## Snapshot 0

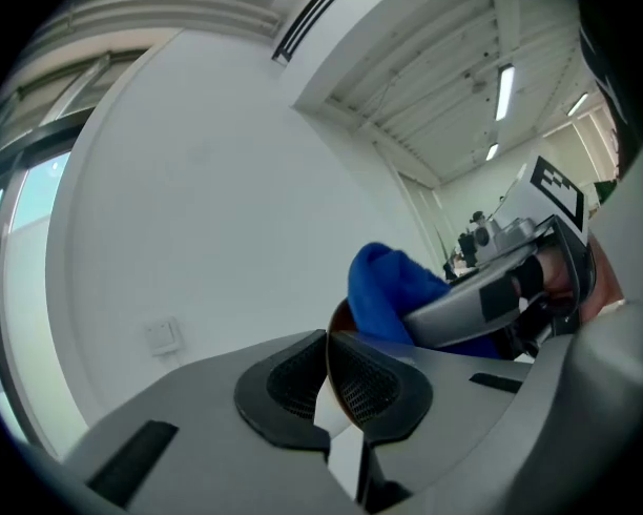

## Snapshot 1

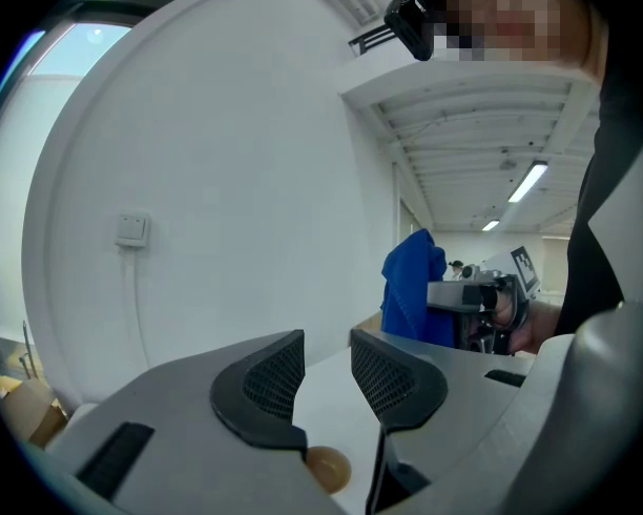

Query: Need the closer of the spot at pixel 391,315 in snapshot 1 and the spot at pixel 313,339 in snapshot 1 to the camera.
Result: the spot at pixel 391,315 in snapshot 1
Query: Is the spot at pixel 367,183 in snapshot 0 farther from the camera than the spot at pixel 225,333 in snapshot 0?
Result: yes
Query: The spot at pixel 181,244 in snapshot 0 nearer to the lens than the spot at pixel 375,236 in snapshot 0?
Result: yes
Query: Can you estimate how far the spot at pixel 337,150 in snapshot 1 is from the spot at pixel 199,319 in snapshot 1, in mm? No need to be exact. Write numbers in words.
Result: one thousand sixty-seven millimetres
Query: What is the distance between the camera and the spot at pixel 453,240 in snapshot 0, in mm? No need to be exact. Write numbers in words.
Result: three thousand six hundred sixty-eight millimetres
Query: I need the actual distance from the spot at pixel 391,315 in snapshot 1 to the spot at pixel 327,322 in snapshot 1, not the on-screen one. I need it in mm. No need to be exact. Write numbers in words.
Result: seven hundred ninety-eight millimetres
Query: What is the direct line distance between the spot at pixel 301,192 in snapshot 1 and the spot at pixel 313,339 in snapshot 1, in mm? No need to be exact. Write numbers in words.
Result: seven hundred thirty-four millimetres
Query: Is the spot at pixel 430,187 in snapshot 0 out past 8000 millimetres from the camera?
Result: no
